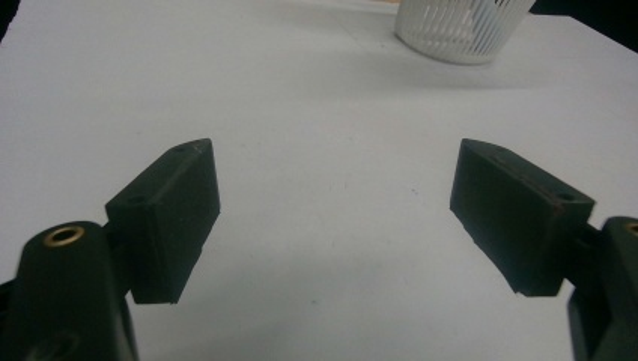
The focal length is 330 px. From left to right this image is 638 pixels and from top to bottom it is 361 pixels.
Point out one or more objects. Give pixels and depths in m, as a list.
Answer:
- basket (459, 27): 0.316 m

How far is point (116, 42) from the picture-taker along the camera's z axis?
0.786 ft

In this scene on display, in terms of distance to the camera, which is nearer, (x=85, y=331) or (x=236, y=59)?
(x=85, y=331)

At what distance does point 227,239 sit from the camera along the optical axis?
5.79 inches

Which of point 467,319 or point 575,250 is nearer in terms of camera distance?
point 575,250

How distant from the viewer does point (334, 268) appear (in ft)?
0.489

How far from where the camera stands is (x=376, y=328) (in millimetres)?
134

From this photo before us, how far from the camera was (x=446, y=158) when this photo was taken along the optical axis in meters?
0.226

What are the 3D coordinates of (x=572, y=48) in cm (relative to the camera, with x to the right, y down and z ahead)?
(38.2, -19.9, 48.9)

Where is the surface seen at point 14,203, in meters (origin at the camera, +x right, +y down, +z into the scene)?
(-0.130, 0.010, 0.138)

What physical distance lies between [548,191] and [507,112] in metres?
0.259

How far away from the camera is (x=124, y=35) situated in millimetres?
249

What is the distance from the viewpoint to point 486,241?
9.2 cm

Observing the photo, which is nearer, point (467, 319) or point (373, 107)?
point (467, 319)

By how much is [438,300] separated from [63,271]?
141mm

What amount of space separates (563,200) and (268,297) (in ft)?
0.349

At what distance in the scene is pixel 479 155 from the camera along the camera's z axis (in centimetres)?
9.4

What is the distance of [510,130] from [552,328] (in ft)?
0.571
